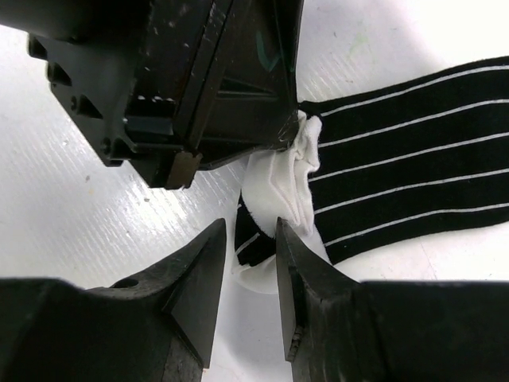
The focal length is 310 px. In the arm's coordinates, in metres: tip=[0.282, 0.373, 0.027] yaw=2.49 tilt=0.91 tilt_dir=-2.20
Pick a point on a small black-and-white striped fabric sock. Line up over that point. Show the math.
Small black-and-white striped fabric sock: pixel (414, 151)
Spot straight below the gripper: (251, 226)
Offset right in the image ≈ 0.084 m
Offset up in the image ≈ 0.039 m
Image right, in the arm's axes = (cos(yaw), sin(yaw)) = (cos(2.49), sin(2.49)) = (-0.795, 0.606)
Image up, in the arm's axes = (-sin(yaw), cos(yaw)) = (-0.606, -0.795)
Move = offset right × image right + offset up × image up = 0.084 × (-0.795, 0.606) + 0.039 × (-0.606, -0.795) = (-0.090, 0.020) m
Target = tip + move = (0.282, 0.373) + (-0.090, 0.020) = (0.192, 0.393) m
Distance to move = √((-0.090)² + 0.020²) = 0.092 m
Lined up before the move (within 0.02 m)? 0.092 ≥ 0.02, so no
